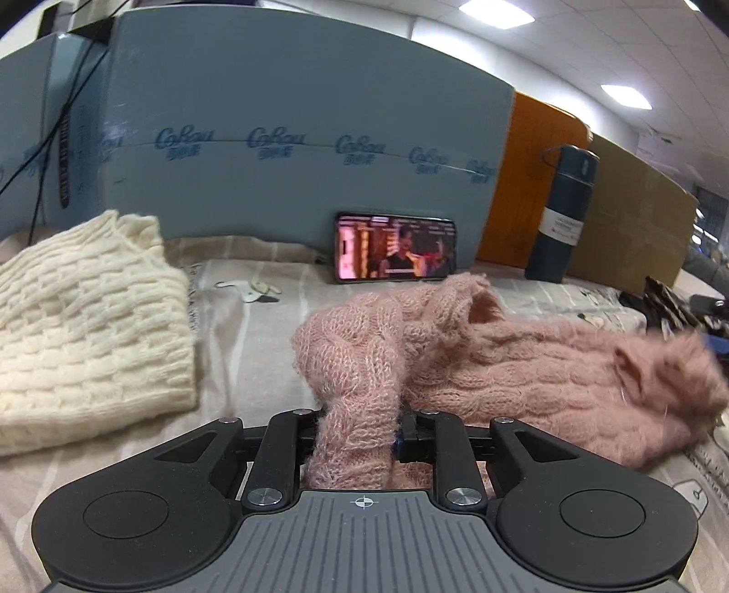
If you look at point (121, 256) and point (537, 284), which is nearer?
point (121, 256)

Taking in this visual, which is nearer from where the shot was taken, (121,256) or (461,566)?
(461,566)

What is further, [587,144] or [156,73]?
[587,144]

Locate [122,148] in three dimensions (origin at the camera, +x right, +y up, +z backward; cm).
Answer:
(-21.2, 14.5, -21.4)

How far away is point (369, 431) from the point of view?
9.6 centimetres

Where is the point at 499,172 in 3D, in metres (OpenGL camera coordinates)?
(0.192, 0.205, -0.434)

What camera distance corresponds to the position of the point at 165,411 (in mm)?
144

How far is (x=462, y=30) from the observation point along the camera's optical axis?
9.392ft

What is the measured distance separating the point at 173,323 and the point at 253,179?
0.179 meters

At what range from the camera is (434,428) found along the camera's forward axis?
0.094 metres

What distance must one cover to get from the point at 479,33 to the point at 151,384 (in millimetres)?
4559

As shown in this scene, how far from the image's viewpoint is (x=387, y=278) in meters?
0.364

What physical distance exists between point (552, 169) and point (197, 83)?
1.576ft

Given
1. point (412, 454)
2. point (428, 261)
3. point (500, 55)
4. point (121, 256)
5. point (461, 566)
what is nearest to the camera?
point (461, 566)

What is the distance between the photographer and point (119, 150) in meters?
0.213

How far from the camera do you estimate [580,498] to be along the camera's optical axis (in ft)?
0.174

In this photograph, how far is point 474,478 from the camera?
66 millimetres

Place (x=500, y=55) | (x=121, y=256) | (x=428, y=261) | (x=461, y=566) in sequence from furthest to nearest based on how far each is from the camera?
(x=500, y=55)
(x=428, y=261)
(x=121, y=256)
(x=461, y=566)

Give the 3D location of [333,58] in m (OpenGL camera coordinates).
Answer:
(-0.030, 0.240, -0.251)

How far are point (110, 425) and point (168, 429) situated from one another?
3.1cm

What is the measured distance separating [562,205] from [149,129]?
508mm

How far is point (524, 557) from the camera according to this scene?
42 millimetres

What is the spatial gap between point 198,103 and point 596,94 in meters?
5.452
